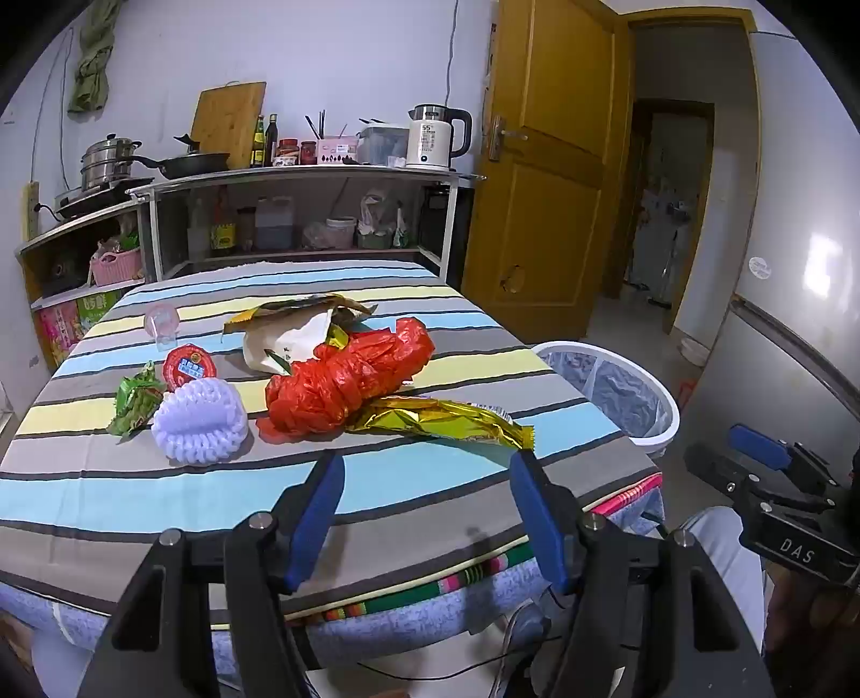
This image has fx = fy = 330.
With the photo rotated by one half turn, is the gold foil wrapper at (446, 422) to the right or left of the red-lidded cup at (190, 366)?
left

Is there more horizontal room between the brown paper bag at (291, 333) and the right edge of the photo than between it and the left edge?
yes

Which way should the gripper drift, right or left, to steer clear of the red-lidded cup at (190, 366)?
right

